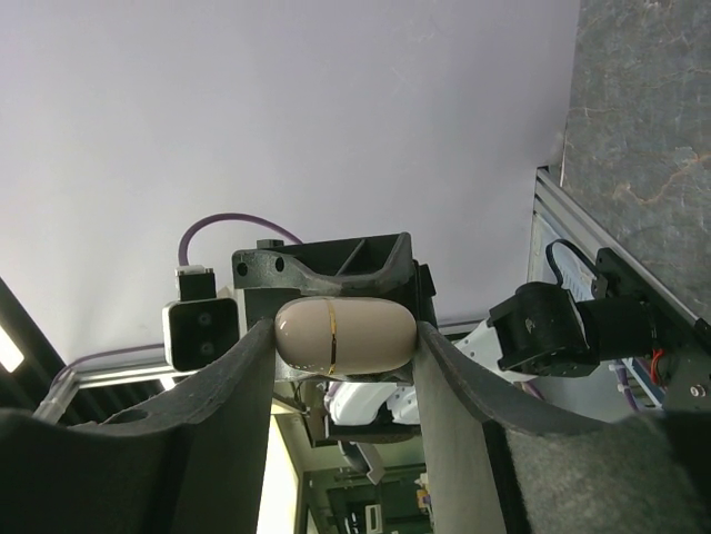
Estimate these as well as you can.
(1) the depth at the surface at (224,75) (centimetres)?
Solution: 58.5 centimetres
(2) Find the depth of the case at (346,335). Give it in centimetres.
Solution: 13.0 centimetres
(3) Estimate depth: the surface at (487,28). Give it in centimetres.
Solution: 56.3 centimetres
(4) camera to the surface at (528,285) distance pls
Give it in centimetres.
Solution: 43.0 centimetres
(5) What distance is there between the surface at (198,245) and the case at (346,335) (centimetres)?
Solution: 65.7 centimetres
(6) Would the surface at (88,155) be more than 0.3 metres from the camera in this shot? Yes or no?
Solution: yes
